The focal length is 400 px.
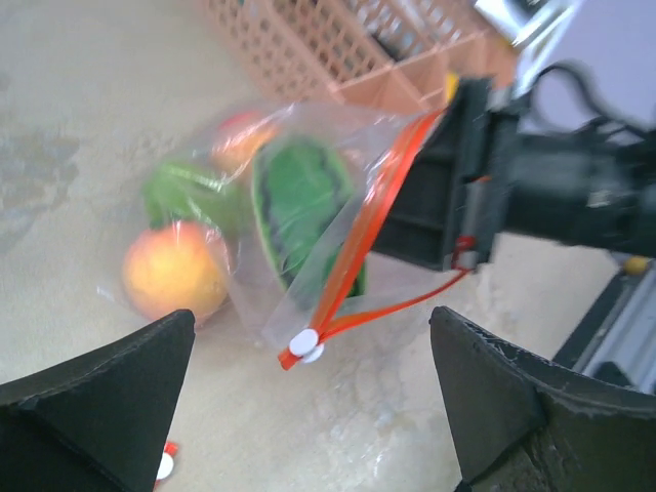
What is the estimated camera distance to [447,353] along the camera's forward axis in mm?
129

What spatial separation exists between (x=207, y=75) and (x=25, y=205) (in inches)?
8.57

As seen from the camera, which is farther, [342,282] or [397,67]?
[397,67]

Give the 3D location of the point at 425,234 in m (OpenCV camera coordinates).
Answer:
(0.053, -0.009, 0.228)

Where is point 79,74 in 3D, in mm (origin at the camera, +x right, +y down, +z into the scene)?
(-239, -165, 371)

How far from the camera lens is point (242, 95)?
1.407 feet

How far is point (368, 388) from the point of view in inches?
13.73

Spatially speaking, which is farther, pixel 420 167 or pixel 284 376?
pixel 284 376

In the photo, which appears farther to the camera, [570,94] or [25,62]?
[570,94]

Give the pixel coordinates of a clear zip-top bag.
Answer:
(269, 299)

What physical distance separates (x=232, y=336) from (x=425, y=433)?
0.624 feet

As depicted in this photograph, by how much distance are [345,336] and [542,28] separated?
46.1cm

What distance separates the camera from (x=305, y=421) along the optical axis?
32.0cm

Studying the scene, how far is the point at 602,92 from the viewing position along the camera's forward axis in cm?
49.6

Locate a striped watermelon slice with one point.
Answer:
[297, 206]

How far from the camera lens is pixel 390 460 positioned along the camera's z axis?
1.086 feet

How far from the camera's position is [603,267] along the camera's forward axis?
52.9 cm

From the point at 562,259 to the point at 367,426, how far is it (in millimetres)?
342

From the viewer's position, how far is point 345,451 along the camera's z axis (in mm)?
322
